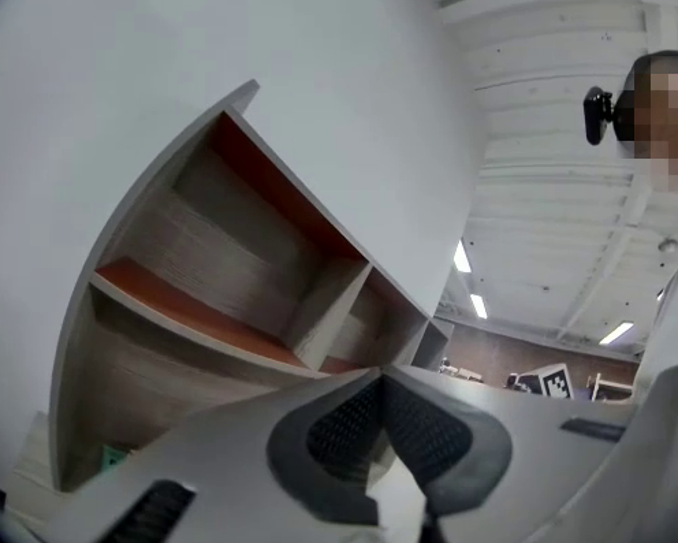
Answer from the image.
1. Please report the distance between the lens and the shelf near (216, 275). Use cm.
31.0 centimetres
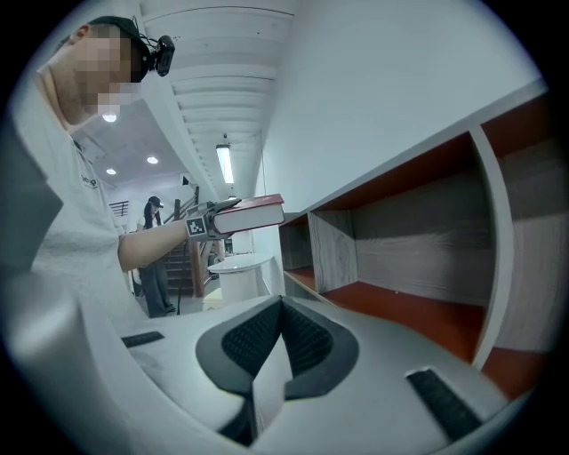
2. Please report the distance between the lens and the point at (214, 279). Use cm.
307.8 centimetres
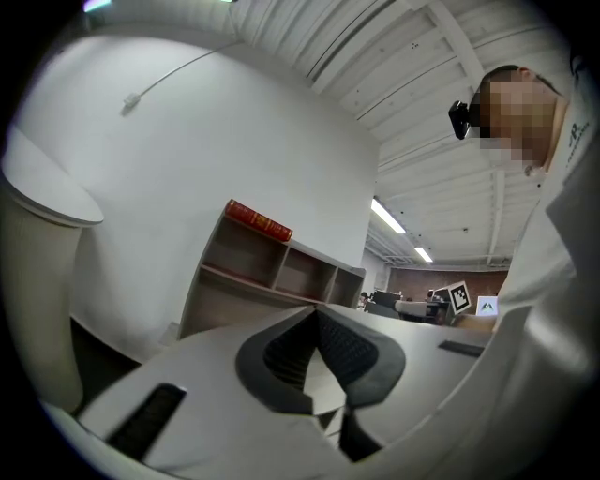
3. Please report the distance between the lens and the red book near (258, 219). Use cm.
51.0 centimetres
